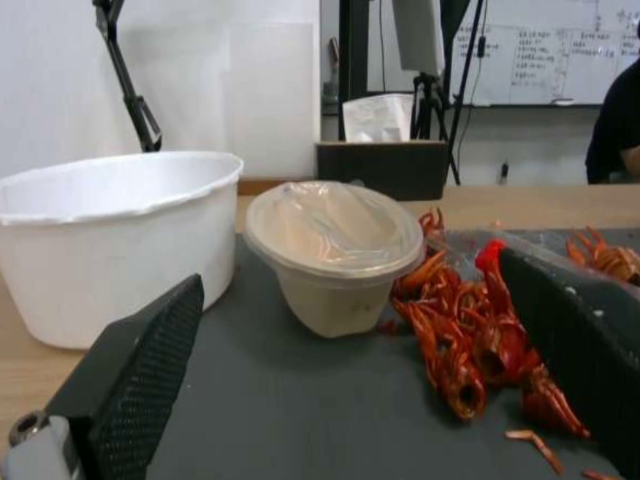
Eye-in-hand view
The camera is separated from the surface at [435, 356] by 0.242 m.
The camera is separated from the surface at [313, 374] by 0.255 m.
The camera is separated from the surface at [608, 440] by 0.076 m.
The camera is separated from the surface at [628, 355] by 0.070 m.
